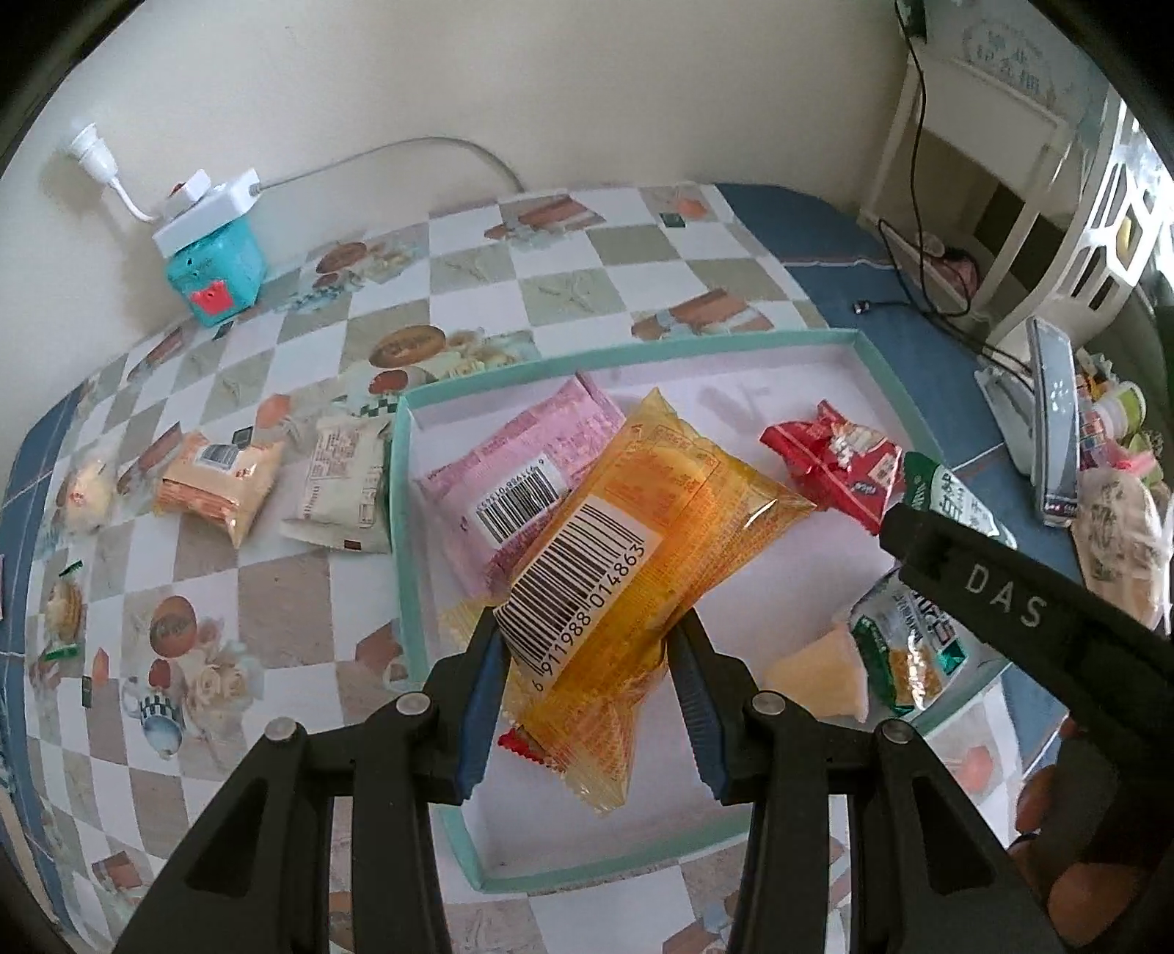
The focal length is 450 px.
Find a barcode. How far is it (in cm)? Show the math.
Position in the image: (601, 548)
Endpoints: (514, 657), (624, 513)
Span in pixels = sqrt((624 - 514)**2 + (657 - 513)**2) = 181 px
True span ~ 4.4 cm
Distance from the camera = focal length * true span / span in pixels = 450 * 4.4 / 181 = 10.9 cm
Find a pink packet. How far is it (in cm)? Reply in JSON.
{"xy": [499, 494], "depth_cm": 18.2}
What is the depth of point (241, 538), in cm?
20.1
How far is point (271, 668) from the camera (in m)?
0.179
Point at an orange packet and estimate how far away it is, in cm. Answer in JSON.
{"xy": [666, 514], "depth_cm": 11.1}
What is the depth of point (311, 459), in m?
0.214
